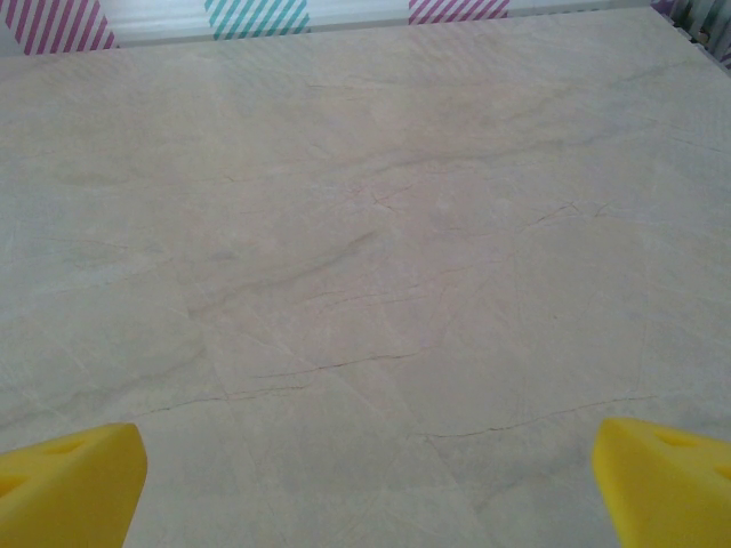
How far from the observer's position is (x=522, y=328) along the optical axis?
0.603 feet

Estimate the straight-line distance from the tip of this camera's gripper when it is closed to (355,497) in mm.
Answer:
66

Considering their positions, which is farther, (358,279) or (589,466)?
(358,279)

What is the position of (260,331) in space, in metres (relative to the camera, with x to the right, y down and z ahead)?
(-0.042, 0.024, 0.191)

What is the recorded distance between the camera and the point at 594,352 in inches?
6.88

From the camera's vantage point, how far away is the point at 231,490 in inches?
5.94

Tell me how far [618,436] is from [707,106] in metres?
0.287

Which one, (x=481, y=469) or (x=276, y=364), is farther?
(x=276, y=364)

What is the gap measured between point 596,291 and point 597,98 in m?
0.164

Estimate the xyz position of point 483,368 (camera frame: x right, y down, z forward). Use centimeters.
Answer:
(4.8, 3.6, 17.4)

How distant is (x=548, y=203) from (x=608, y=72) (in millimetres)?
151

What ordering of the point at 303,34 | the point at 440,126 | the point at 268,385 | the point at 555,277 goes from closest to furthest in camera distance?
the point at 268,385 → the point at 555,277 → the point at 440,126 → the point at 303,34

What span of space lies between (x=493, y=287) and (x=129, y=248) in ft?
0.592

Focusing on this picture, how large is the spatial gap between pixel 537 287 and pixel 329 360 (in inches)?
3.78

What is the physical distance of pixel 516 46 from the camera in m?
0.343

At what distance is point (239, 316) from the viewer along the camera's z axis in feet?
0.645

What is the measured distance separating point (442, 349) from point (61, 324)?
0.553 ft

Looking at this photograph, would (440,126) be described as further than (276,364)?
Yes

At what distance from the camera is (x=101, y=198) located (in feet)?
0.840

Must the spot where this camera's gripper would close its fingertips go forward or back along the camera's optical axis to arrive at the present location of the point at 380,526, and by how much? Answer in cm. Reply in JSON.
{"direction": "forward", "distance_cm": 4.8}

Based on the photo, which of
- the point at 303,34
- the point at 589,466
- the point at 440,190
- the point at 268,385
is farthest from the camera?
the point at 303,34

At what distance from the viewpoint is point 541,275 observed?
0.656 ft

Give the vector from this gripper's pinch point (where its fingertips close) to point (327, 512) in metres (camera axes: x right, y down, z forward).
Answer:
(-0.012, 0.042, 0.052)

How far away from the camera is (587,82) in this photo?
0.302 m

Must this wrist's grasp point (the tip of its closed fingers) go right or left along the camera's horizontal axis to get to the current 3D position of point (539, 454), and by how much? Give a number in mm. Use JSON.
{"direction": "right", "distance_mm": 60}

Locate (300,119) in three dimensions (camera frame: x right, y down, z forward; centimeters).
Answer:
(-3.9, -10.3, 29.5)

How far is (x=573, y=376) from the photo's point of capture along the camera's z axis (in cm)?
16.9
